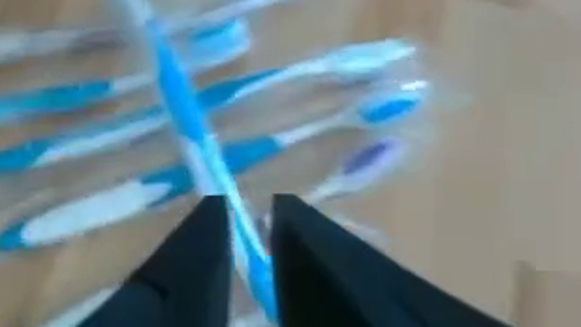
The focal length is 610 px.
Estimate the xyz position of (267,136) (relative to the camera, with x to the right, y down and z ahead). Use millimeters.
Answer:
(-11, -12, 262)

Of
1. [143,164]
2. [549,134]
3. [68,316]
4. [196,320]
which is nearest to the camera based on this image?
[196,320]

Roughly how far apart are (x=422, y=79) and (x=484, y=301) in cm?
10.0

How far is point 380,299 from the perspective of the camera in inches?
2.79

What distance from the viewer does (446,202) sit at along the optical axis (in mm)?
271

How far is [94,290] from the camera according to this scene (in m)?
0.230

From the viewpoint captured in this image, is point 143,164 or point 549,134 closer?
point 143,164

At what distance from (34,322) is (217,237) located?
16.9 centimetres

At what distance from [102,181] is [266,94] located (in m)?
0.080

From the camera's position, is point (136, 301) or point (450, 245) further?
point (450, 245)

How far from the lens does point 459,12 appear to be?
0.310m

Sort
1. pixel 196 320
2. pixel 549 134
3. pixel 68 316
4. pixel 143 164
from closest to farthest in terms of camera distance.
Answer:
pixel 196 320 → pixel 68 316 → pixel 143 164 → pixel 549 134

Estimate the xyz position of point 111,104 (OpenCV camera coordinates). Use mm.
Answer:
(-77, -25, 253)

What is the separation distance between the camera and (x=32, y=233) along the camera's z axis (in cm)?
22.5

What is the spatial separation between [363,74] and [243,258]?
0.326ft

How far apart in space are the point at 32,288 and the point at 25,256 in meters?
0.013

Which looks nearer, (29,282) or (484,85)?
(29,282)

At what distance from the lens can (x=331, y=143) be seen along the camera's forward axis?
0.267 metres

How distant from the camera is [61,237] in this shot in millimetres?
230

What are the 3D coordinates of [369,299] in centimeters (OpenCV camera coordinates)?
(0.8, 1.5, 7.1)

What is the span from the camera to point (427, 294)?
0.074m

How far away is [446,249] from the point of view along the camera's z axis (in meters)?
0.263

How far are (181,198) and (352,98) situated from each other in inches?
3.45
